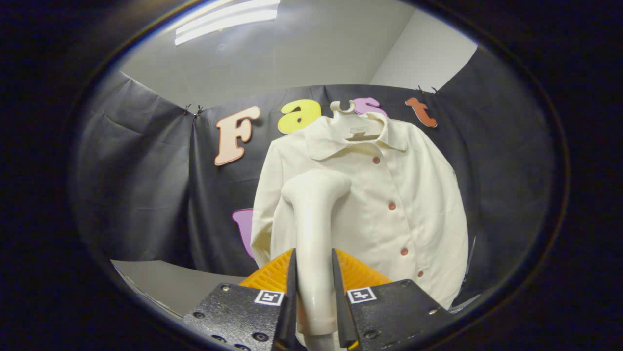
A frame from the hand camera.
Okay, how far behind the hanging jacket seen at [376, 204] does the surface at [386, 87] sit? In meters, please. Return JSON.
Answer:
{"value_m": 0.617}
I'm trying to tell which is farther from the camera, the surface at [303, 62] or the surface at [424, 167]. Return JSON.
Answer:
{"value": "surface at [303, 62]"}
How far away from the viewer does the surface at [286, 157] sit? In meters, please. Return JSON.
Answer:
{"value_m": 0.303}
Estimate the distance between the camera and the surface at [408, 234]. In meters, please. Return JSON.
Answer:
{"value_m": 0.224}
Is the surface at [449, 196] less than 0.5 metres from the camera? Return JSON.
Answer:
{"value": true}
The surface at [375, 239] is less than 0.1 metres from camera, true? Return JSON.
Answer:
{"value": false}
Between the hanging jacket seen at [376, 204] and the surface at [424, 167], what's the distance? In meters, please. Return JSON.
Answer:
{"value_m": 0.164}
